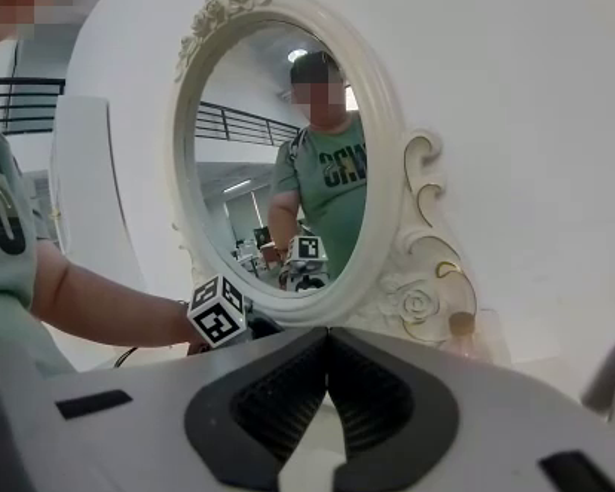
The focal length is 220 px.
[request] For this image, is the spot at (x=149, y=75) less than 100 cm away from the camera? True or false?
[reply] true
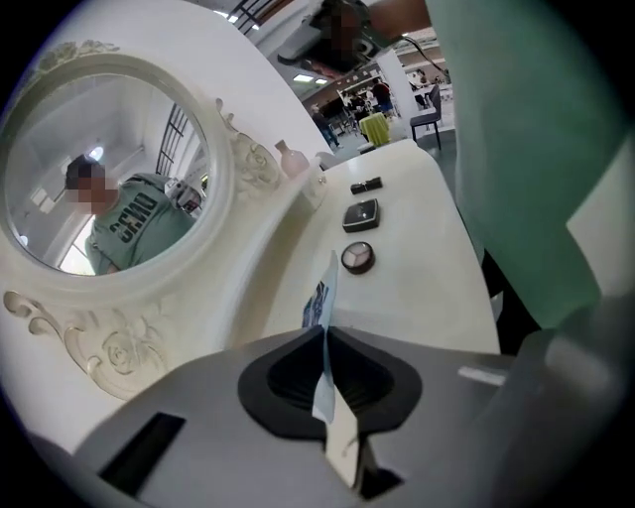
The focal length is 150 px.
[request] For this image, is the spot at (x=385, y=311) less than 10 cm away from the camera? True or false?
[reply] false
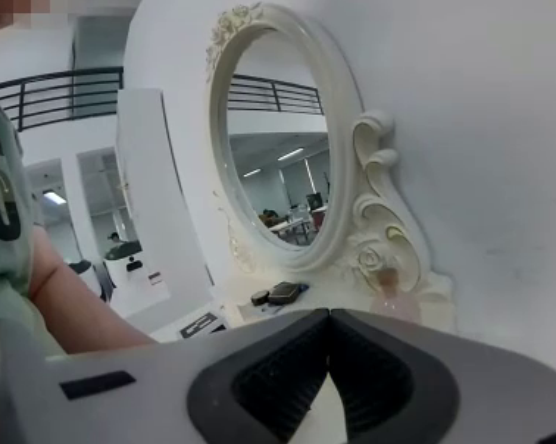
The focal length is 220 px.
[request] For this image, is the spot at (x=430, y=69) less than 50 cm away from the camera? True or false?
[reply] true
